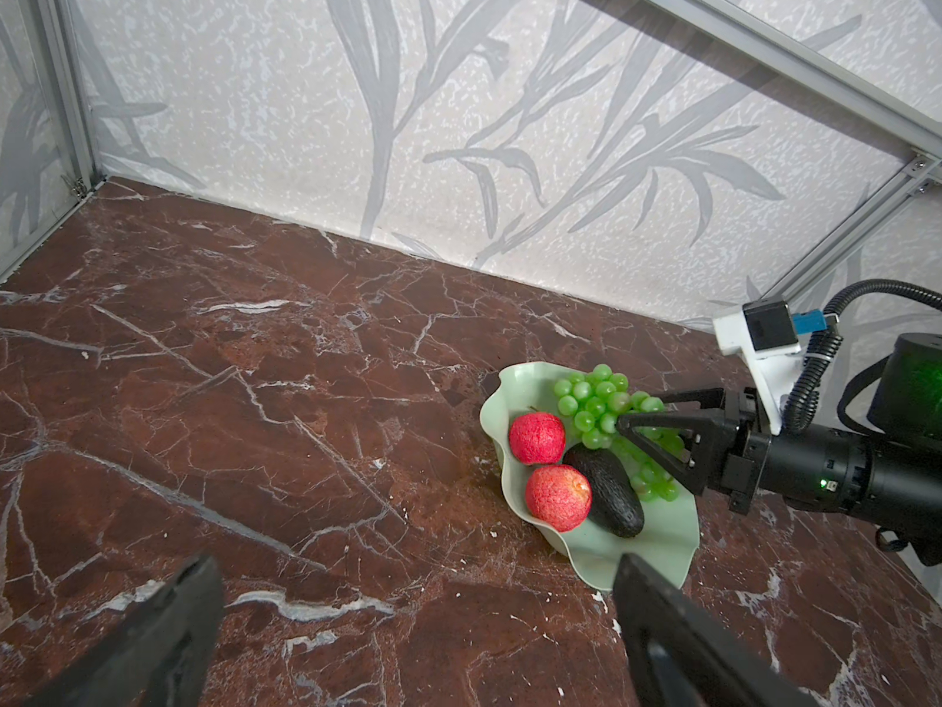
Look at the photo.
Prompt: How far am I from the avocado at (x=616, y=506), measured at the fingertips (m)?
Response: Around 0.349 meters.

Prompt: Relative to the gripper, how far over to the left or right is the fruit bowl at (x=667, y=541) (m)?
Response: Right 0.243 meters.

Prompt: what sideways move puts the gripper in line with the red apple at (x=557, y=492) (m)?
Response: Right 0.132 meters.

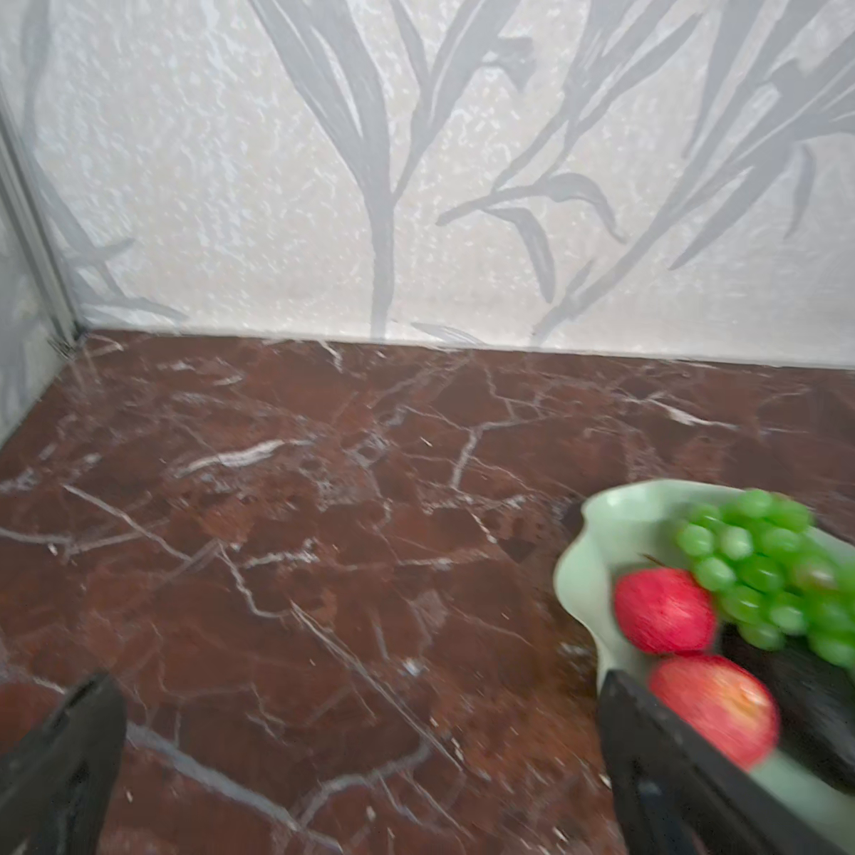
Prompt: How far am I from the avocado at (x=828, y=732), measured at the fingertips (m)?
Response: Around 0.320 meters.

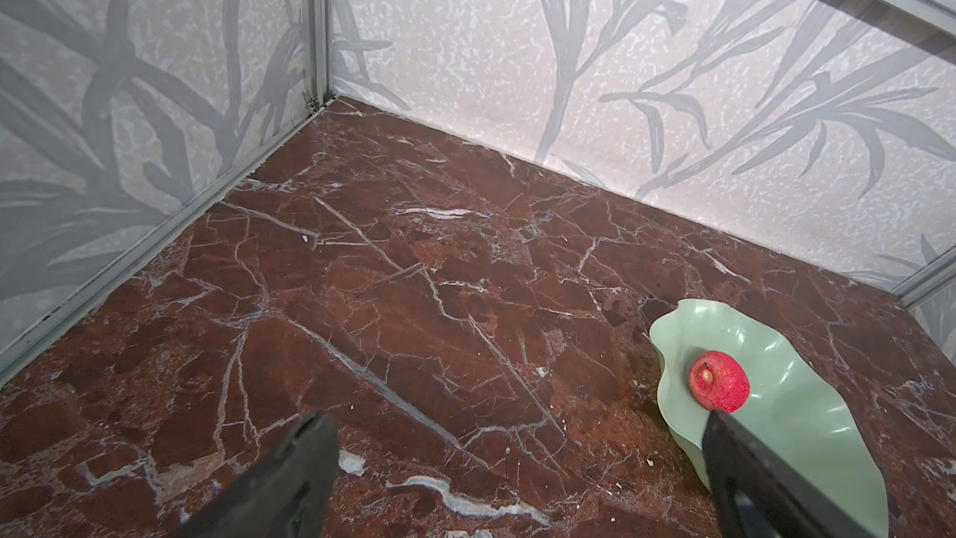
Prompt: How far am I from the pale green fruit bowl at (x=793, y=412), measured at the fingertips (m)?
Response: Around 0.447 meters.

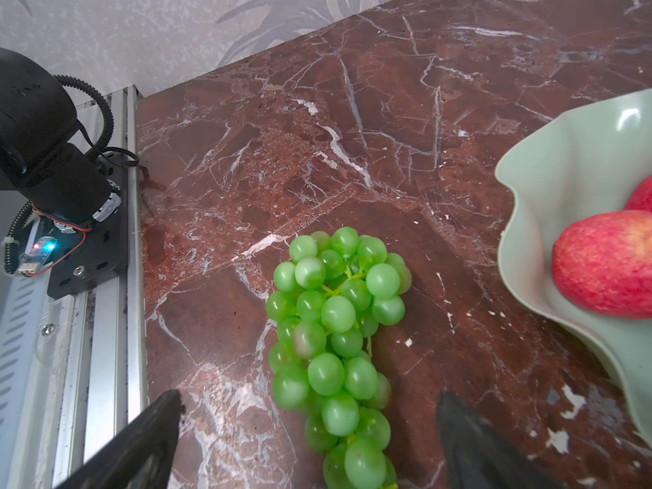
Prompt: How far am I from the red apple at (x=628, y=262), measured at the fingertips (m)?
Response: Around 0.180 meters.

